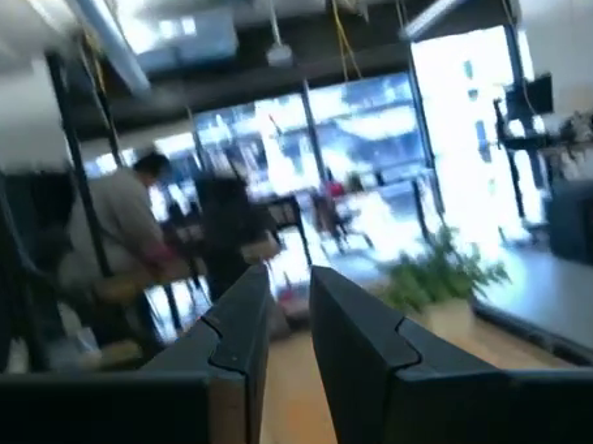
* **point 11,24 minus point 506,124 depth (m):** -1.25
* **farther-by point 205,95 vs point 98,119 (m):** 0.76
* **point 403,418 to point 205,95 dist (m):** 4.27
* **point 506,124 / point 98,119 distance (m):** 3.50
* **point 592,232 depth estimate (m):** 3.28
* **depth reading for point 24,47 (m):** 2.78
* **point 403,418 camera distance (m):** 0.06
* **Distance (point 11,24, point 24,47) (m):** 0.16
